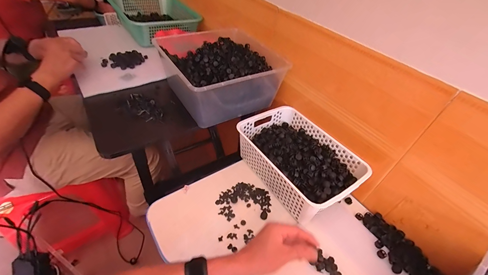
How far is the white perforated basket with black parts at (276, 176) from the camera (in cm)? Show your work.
Opposite edges: (261, 112), (340, 201)
Real span ≈ 31.8 cm
Apparent span = √((340 - 261)² + (201 - 112)²) = 119 px
Focal length ≈ 230 px
Distance = focal length · real span / apparent span = 230 · 31.8 / 119 = 61.5 cm
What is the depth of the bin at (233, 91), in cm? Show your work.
Opposite edges: (162, 65), (291, 65)
Real span ≈ 38.5 cm
Apparent span = 291 - 162 = 129 px
Distance = focal length · real span / apparent span = 230 · 38.5 / 129 = 68.6 cm
